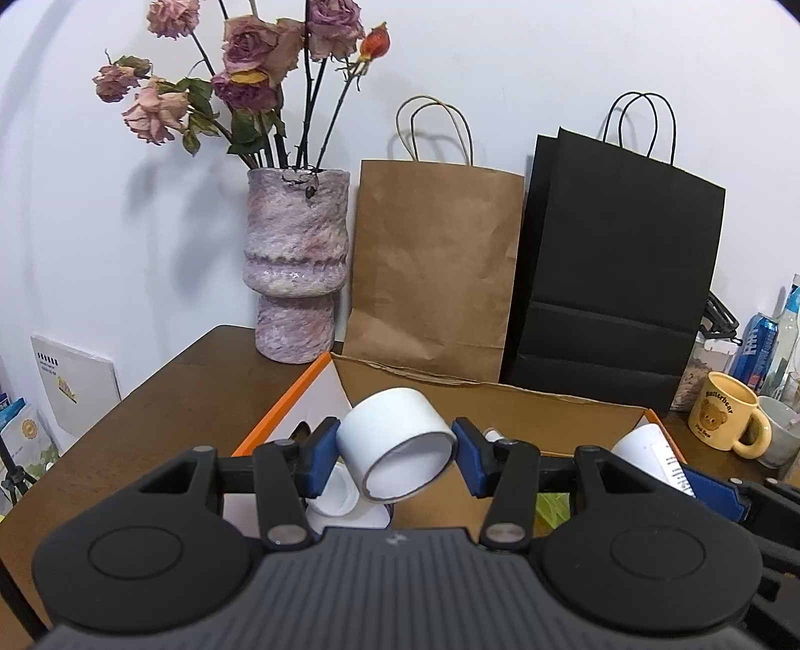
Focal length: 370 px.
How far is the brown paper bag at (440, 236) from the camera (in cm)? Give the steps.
Physical span ≈ 20.5 cm
Edges: (355, 226), (517, 246)
Apparent span = √((517 − 355)² + (246 − 226)²) = 163 px
Distance = focal length × physical span ÷ apparent span = 370 × 20.5 ÷ 163 = 46.5 cm
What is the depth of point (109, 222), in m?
0.538
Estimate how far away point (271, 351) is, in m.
0.460
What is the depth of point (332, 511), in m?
0.238
